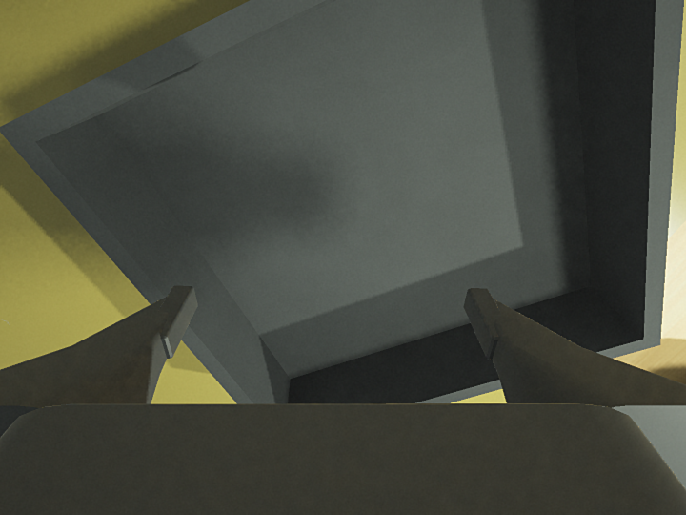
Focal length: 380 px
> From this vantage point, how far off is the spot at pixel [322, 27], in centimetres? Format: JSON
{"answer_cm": 13.6}
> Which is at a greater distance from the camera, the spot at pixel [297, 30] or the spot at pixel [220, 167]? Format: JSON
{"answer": "spot at pixel [220, 167]"}
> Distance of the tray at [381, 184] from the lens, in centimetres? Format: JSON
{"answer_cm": 16.9}
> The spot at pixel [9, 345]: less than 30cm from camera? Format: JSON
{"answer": true}
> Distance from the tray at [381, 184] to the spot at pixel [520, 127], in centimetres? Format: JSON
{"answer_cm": 6.1}
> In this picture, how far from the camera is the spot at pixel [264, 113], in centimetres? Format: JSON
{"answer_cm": 15.1}
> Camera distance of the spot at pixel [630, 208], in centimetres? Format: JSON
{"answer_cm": 14.5}
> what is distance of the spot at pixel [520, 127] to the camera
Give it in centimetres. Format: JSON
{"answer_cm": 15.8}
